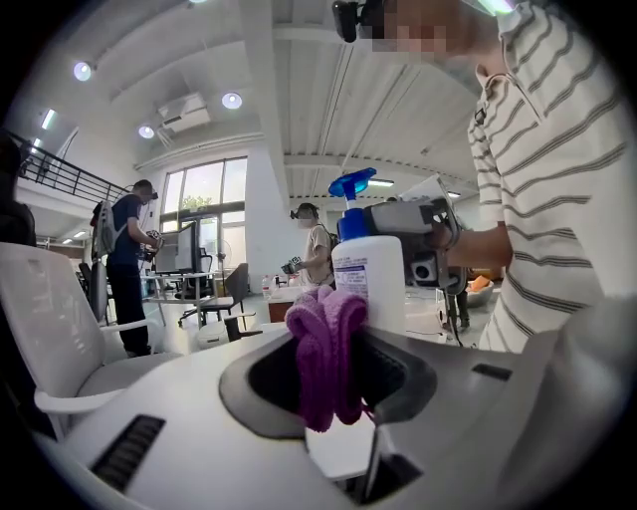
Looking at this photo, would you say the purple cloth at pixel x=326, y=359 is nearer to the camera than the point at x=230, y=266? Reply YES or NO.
YES
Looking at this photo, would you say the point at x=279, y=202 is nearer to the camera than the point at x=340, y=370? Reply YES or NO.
NO
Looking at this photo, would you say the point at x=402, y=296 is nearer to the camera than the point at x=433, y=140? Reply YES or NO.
YES
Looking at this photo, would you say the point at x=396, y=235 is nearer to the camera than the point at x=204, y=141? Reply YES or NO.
YES
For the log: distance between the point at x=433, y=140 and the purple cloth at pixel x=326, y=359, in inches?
Approximately 129.0 inches.
